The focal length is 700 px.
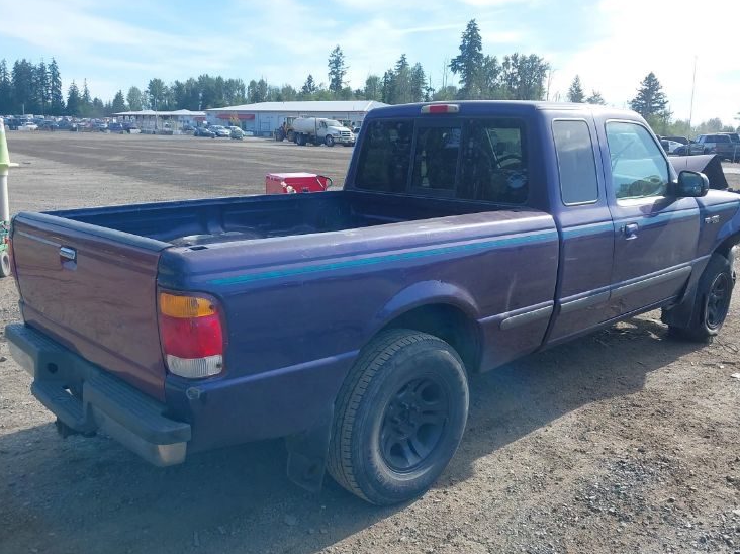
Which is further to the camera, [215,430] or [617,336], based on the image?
[617,336]

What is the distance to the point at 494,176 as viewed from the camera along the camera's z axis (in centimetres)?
458

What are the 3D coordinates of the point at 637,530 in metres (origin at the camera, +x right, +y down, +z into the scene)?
(1.30, 1.23, 3.37)

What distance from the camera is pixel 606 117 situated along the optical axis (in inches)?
194

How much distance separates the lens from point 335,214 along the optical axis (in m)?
5.51

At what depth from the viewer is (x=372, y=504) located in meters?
3.54

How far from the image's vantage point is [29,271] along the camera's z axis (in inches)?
153

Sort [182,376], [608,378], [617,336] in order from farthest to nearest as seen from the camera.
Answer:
[617,336], [608,378], [182,376]

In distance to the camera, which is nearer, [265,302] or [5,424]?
[265,302]

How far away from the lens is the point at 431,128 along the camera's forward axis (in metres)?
4.97

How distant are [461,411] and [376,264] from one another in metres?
1.07

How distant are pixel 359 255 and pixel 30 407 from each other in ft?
9.31

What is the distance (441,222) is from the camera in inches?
147

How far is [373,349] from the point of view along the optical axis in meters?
3.41

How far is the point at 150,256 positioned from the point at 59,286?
1.00m

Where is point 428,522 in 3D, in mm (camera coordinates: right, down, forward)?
(290, 1222, 3476)

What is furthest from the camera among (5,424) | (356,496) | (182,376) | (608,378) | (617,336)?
(617,336)

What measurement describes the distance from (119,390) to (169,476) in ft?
3.07

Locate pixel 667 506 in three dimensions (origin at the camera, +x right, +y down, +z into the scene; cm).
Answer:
(154, 119, 358)

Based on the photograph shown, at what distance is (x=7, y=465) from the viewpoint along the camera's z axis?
3965 mm

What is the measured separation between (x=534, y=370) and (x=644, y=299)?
100cm

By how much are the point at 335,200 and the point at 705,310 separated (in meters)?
3.36

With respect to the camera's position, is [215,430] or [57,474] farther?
[57,474]
